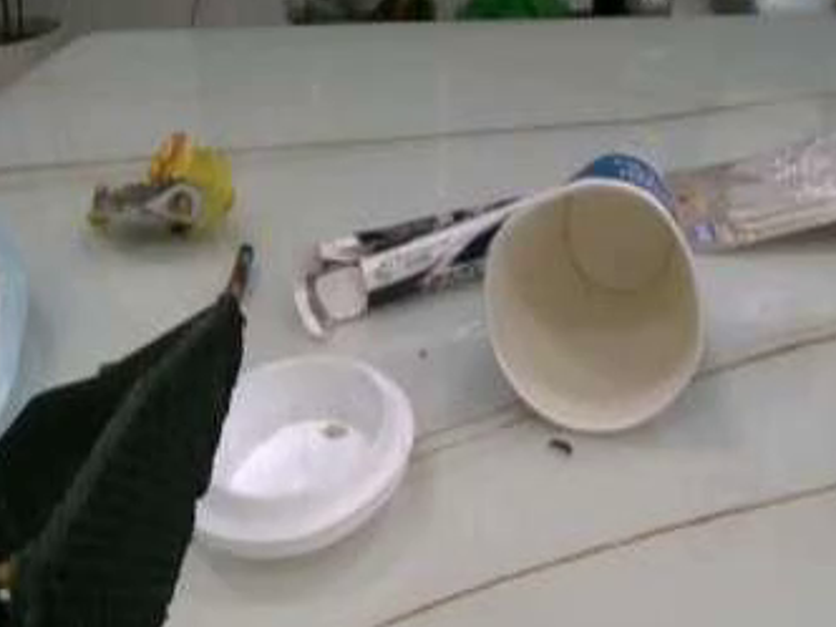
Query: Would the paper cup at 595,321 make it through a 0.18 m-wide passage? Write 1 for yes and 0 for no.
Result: 1
